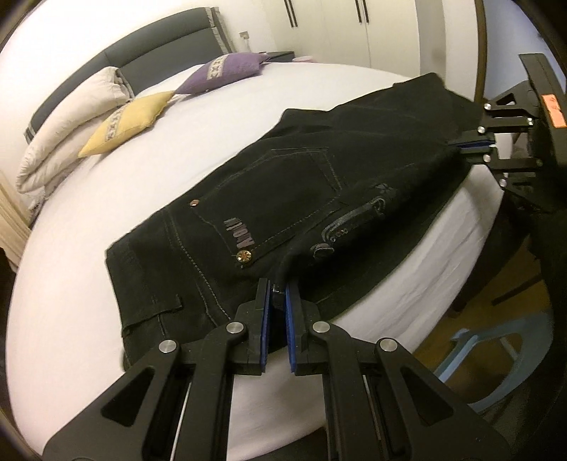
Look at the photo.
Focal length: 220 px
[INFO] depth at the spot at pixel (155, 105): 783 millimeters
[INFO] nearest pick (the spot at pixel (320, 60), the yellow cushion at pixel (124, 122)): The yellow cushion at pixel (124, 122)
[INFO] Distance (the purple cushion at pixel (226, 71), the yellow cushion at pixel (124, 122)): 528 millimeters
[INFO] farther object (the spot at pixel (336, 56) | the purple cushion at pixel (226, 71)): The spot at pixel (336, 56)
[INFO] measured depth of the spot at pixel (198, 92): 884 millimeters
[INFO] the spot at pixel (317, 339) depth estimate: 74 millimeters
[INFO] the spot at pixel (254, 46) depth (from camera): 1926 millimeters
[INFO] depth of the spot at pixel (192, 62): 1586 millimeters
